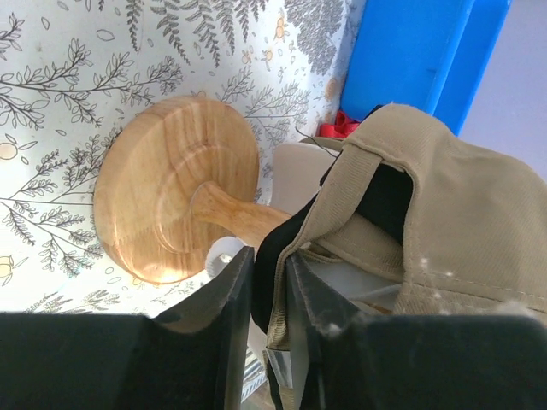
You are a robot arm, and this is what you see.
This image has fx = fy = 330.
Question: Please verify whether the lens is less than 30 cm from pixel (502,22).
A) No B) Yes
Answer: A)

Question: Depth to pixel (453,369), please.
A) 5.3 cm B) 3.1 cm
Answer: B)

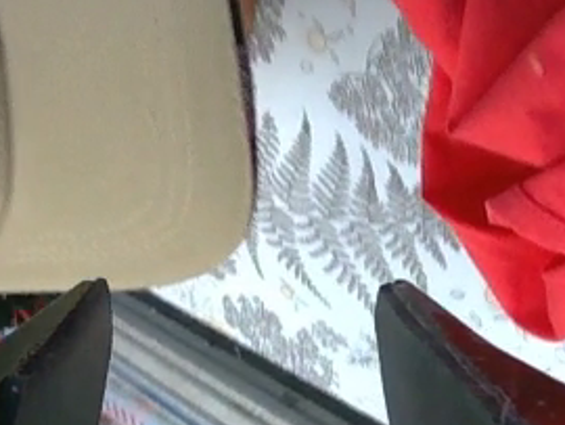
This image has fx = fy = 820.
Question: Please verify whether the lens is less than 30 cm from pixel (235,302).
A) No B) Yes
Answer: A)

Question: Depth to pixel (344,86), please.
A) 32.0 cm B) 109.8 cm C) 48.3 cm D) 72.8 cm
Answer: A)

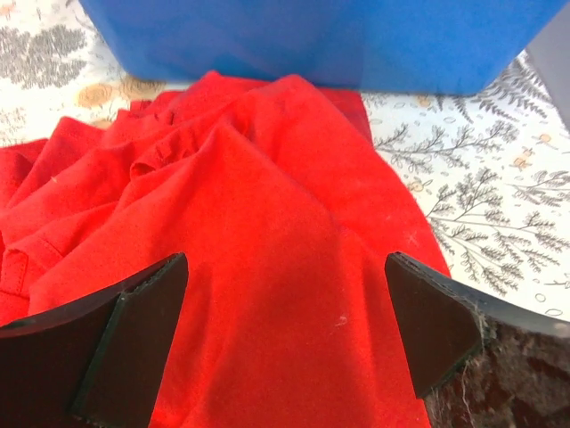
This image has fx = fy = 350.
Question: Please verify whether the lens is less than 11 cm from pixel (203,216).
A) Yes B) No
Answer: B)

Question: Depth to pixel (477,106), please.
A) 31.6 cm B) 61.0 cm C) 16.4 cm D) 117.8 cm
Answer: A)

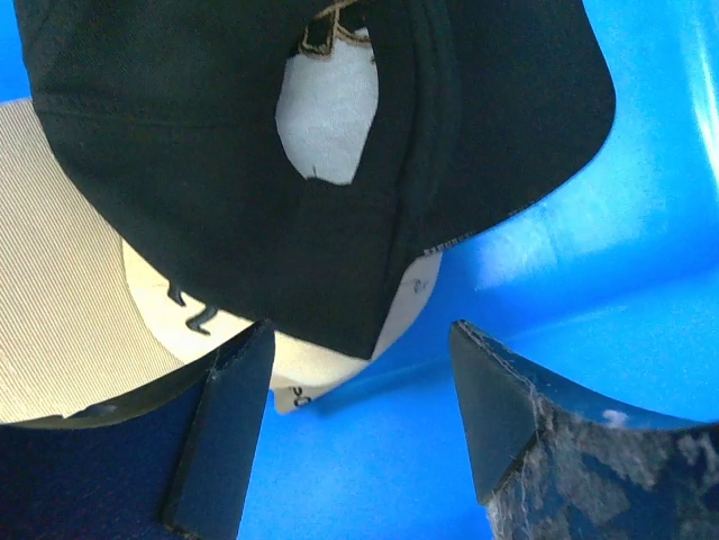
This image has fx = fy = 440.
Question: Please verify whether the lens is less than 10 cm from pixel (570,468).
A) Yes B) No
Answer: A)

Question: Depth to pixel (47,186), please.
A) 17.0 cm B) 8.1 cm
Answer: A)

